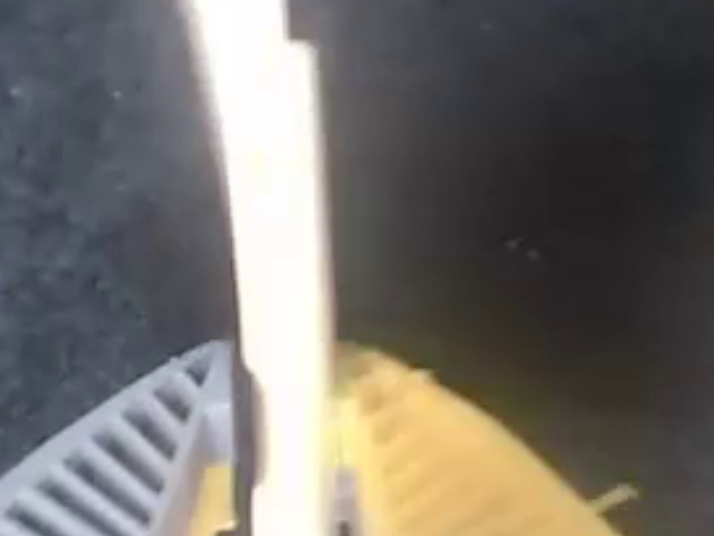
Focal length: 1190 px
From where the picture was taken, point (466, 422) is about 4.4 inches away.
In camera coordinates, point (547, 121) has a depth of 3.9 inches.
In camera coordinates, point (357, 390) has a depth of 4.4 inches.
The distance separating point (466, 422) and point (547, 121) is roughly 1.2 inches.
Point (207, 252) and point (383, 419) sit about 0.9 inches from each other.
